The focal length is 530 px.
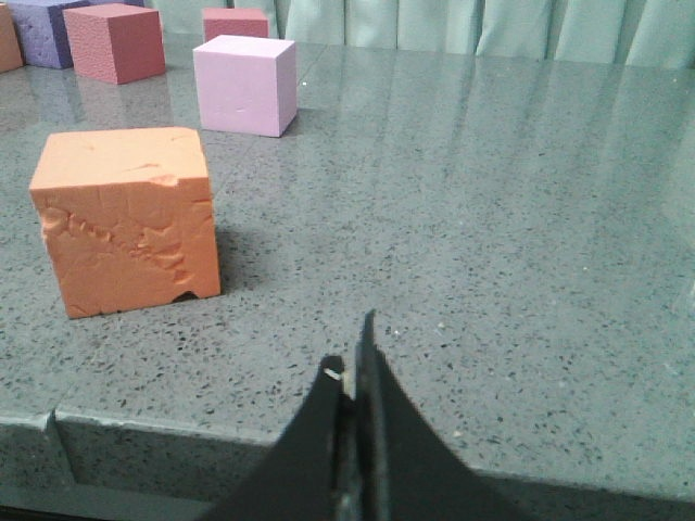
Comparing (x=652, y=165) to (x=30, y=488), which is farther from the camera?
(x=652, y=165)

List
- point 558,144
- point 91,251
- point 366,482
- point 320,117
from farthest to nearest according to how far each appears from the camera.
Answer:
1. point 320,117
2. point 558,144
3. point 91,251
4. point 366,482

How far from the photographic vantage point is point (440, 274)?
0.870 ft

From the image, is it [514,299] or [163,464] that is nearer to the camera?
[163,464]

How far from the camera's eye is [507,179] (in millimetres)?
366

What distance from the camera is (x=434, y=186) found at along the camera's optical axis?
35.3 cm

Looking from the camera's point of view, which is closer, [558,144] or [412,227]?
[412,227]

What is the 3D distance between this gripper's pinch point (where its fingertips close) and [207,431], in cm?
8.6

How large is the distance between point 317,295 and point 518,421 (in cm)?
10.1

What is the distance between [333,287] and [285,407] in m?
0.075

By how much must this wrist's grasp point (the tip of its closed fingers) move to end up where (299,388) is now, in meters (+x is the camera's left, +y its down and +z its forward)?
(0.020, 0.020, 0.082)

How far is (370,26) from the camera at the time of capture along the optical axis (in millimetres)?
704

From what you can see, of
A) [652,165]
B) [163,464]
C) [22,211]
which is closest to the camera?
[163,464]

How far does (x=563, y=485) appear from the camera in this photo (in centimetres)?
17.0

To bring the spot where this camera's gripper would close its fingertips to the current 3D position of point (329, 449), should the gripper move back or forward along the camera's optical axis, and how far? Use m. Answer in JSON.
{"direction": "back", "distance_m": 0.039}

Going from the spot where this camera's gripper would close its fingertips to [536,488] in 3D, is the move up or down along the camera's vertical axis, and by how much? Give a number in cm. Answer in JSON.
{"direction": "down", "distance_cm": 4.4}

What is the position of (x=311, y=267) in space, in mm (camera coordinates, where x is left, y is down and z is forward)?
(16, 10, 266)

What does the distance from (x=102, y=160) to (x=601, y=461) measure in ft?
0.706

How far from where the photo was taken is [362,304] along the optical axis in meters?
0.242

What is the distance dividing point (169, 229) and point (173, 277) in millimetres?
23

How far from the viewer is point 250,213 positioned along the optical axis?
0.310m

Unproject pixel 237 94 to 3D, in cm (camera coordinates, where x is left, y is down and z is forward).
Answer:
(8.0, -11.5, 40.3)

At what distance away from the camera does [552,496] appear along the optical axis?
0.562 feet

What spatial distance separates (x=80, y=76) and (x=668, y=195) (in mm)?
520

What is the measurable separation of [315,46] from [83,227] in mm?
569

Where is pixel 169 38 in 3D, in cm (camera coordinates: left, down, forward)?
(22.6, -27.2, 70.0)

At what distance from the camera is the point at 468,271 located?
0.268 meters
